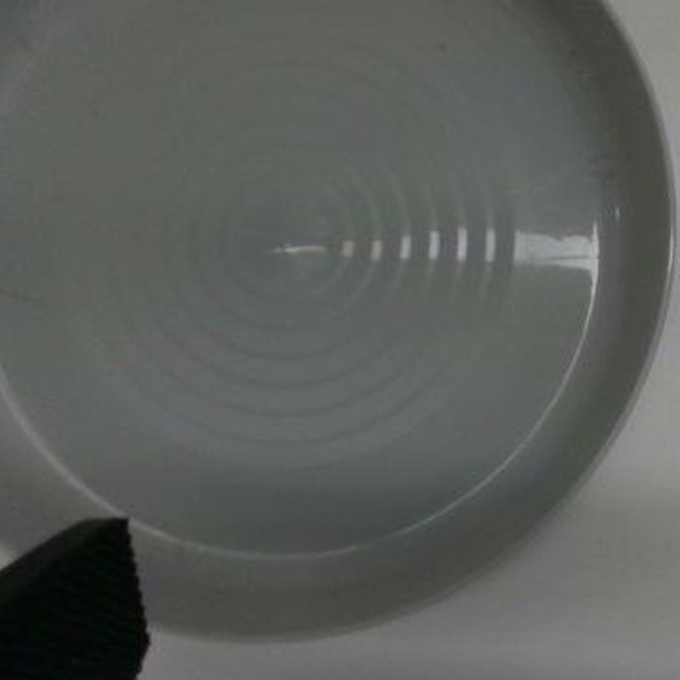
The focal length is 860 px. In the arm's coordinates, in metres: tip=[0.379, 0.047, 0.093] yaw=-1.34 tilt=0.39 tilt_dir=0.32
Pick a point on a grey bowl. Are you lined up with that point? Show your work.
Grey bowl: pixel (271, 303)
Spot straight below the gripper: (510, 487)
Gap right in the image ≈ -0.059 m
Gap up in the image ≈ 0.044 m
Image right, in the arm's axes = (cos(yaw), sin(yaw)) = (cos(-1.34), sin(-1.34)) = (0.229, -0.973)
Image up, in the arm's axes = (-sin(yaw), cos(yaw)) = (0.973, 0.229)
Move = gap right × image right + gap up × image up = -0.059 × (0.229, -0.973) + 0.044 × (0.973, 0.229) = (0.029, 0.067) m
Target = tip + move = (0.379, 0.047) + (0.029, 0.067) = (0.408, 0.114) m
Distance to move = √(0.029² + 0.067²) = 0.073 m
Lined up (within 0.02 m)? 0.073 ≥ 0.02, so no
